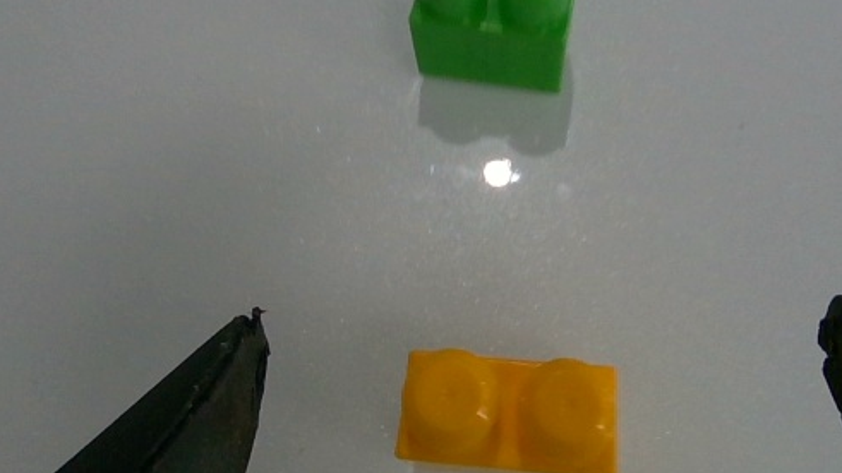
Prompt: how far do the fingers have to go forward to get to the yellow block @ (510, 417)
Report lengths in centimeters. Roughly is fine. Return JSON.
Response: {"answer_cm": 5}

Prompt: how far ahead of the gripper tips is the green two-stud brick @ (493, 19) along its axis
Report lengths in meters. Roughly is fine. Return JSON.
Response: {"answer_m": 0.19}

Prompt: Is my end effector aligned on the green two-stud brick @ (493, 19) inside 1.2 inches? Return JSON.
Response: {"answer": true}

